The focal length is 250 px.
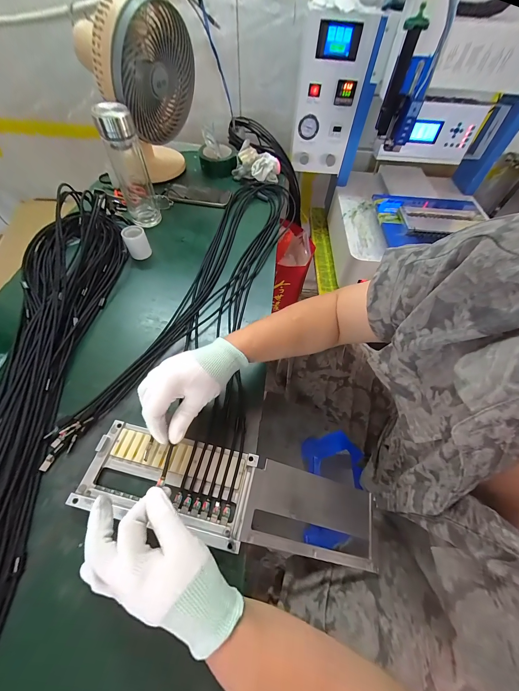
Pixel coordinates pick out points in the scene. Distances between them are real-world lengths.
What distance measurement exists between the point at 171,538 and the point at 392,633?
27.4 cm

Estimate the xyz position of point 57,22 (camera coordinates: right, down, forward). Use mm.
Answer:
(-579, -931, 711)

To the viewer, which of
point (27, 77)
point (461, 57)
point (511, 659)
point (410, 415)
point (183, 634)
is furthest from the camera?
point (27, 77)

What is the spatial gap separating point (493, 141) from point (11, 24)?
1.455 m

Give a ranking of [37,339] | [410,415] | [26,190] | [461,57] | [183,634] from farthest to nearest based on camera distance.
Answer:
[26,190] → [461,57] → [37,339] → [410,415] → [183,634]

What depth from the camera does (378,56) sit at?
1.866 ft

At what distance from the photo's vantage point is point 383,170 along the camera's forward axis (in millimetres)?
806

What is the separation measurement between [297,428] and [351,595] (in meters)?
0.726

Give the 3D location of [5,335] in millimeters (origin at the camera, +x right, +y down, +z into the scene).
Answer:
(-427, -18, 435)

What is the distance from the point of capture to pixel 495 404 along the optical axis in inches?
5.97

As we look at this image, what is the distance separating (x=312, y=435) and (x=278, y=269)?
0.686 meters

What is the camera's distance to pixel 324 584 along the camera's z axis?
0.320 meters

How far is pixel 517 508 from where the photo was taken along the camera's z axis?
16.7 cm

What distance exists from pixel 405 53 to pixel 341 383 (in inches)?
27.66

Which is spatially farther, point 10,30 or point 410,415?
point 10,30

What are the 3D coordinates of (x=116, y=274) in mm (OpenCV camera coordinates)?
(-269, -136, 481)

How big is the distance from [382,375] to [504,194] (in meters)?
1.269

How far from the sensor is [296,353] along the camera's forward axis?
1.256ft

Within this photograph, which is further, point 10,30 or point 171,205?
point 10,30

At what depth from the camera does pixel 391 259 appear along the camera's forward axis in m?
0.276

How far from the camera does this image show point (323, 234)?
2.904ft

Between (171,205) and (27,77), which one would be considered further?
(27,77)

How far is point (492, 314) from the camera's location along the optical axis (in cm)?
17.2
